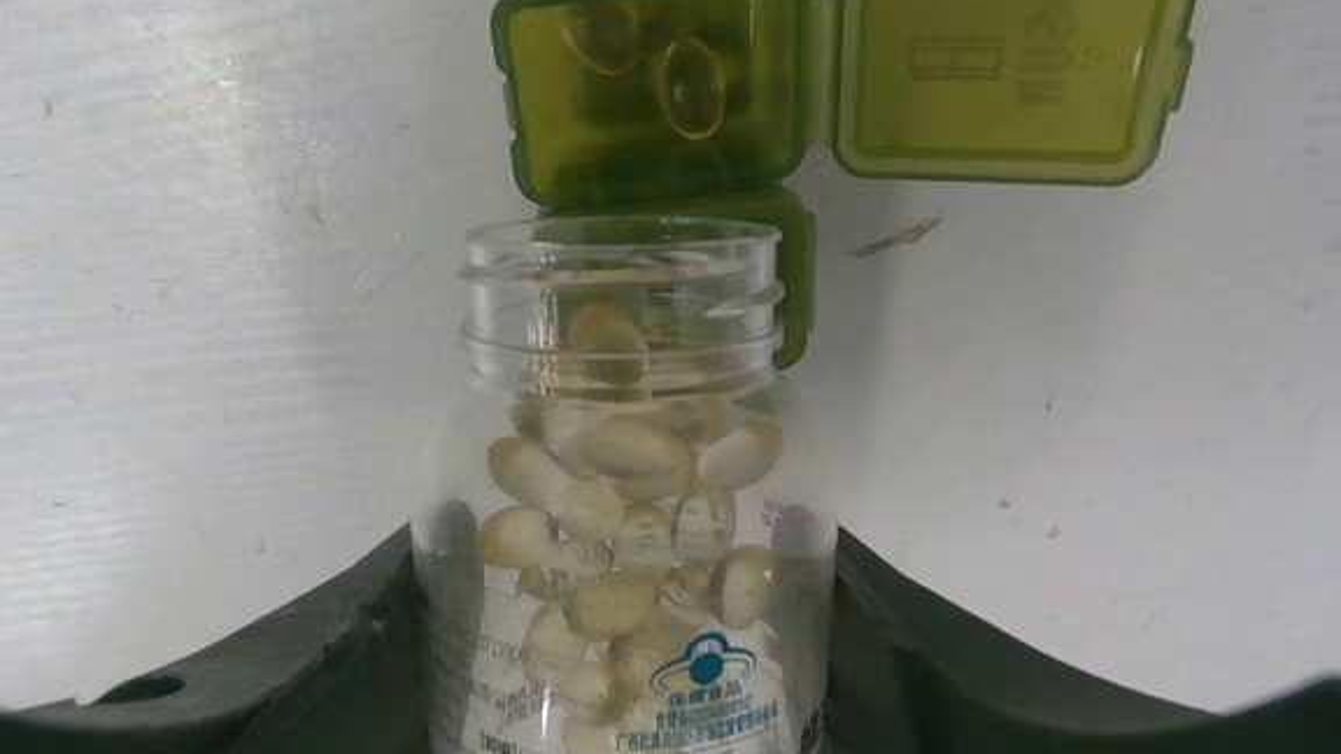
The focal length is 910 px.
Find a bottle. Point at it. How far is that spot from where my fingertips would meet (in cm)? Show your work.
Where the fingertips would meet: at (628, 514), depth ≈ 14.9 cm
Bottle: at (625, 527), depth ≈ 9.3 cm
Ahead = object depth - fingertip depth = 9.3 - 14.9 = -5.6 cm
Right of the fingertips ≈ 0.0 cm
Down from the fingertips ≈ -0.5 cm
Straight-line distance = √(ahead² + right² + down²) = √((-5.6)² + 0.0² + (-0.5)²) = 5.6 cm
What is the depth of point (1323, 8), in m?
0.14
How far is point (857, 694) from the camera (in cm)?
9.7
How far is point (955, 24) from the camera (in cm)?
11.1
